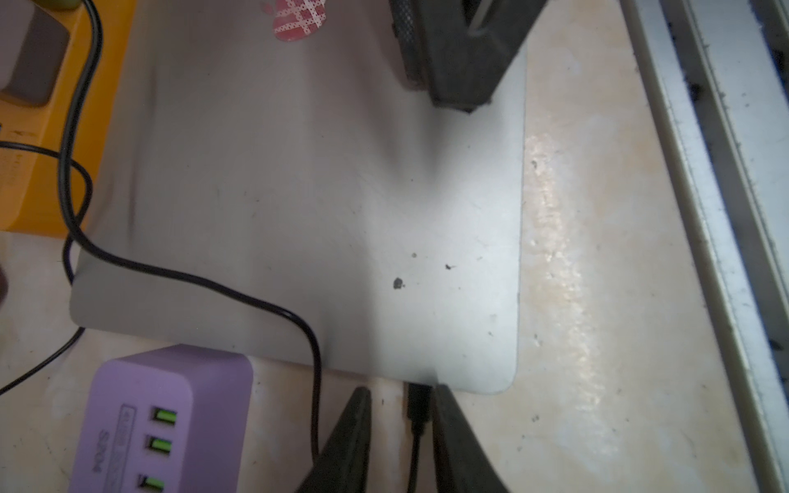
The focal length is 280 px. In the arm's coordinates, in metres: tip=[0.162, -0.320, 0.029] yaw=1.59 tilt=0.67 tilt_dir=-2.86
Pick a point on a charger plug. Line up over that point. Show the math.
Charger plug: at (420, 403)
Where the gripper would land: (403, 388)
Offset right in the picture ≈ 0.007 m
Offset up in the picture ≈ -0.005 m
Picture right, in the arm's axes = (cos(yaw), sin(yaw)) = (cos(1.59), sin(1.59)) = (-0.019, 1.000)
Picture up, in the arm's axes = (-sin(yaw), cos(yaw)) = (-1.000, -0.019)
Move = offset right · picture right + offset up · picture up = 0.007 · (-0.019, 1.000) + (-0.005) · (-1.000, -0.019) = (0.005, 0.007) m
New position = tip + move = (0.162, -0.320) + (0.005, 0.007) = (0.167, -0.313) m
Length of the move = √(0.005² + 0.007²) = 0.009 m
Lined up before moving (within 0.02 m)? 0.009 < 0.02, so yes
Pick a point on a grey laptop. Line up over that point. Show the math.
Grey laptop: at (298, 192)
Where the gripper would land: (403, 388)
Offset right in the picture ≈ -0.044 m
Offset up in the picture ≈ 0.075 m
Picture right, in the arm's axes = (cos(yaw), sin(yaw)) = (cos(1.59), sin(1.59)) = (-0.019, 1.000)
Picture up, in the arm's axes = (-sin(yaw), cos(yaw)) = (-1.000, -0.019)
Move = offset right · picture right + offset up · picture up = -0.044 · (-0.019, 1.000) + 0.075 · (-1.000, -0.019) = (-0.074, -0.045) m
New position = tip + move = (0.162, -0.320) + (-0.074, -0.045) = (0.088, -0.365) m
Length of the move = √((-0.074)² + (-0.045)²) = 0.087 m
Lined up before moving (within 0.02 m)? 0.087 ≥ 0.02, so no
